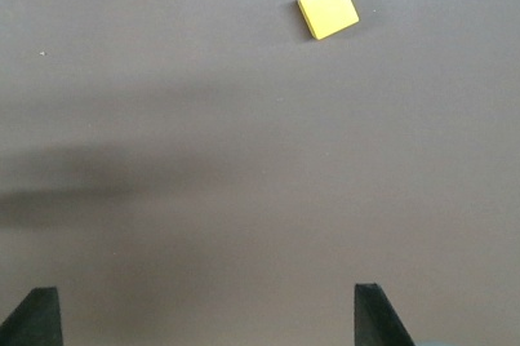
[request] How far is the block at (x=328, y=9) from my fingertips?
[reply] 0.434 metres, roughly.
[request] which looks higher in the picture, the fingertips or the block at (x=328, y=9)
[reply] In the picture, the block at (x=328, y=9) appears higher than the fingertips.
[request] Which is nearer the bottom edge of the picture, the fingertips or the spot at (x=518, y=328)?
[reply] The spot at (x=518, y=328) is closer to the bottom edge than the fingertips.
